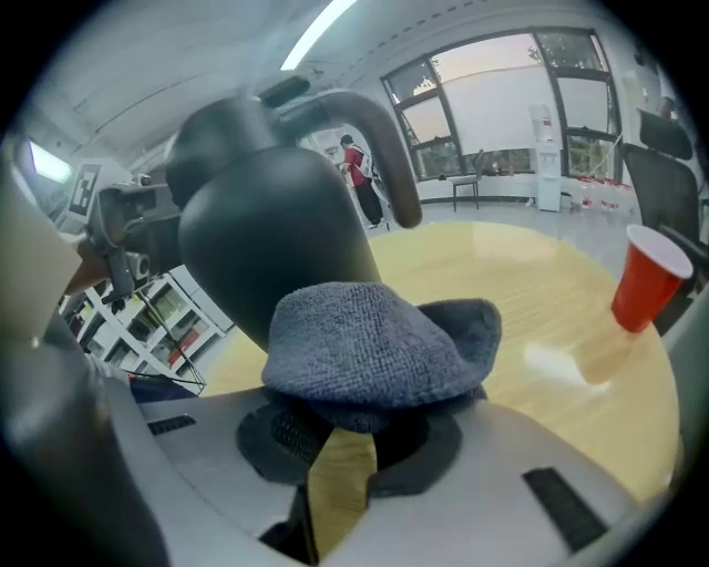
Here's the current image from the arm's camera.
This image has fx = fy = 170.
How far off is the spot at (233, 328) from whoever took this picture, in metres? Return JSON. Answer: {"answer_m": 1.808}
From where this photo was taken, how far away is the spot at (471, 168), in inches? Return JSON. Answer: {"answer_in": 84.9}
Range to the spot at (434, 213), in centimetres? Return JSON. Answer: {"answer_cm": 241.5}
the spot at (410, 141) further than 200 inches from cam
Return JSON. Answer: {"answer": false}
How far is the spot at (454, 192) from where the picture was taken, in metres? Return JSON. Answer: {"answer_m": 2.125}
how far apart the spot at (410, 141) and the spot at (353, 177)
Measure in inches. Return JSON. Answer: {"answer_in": 59.3}
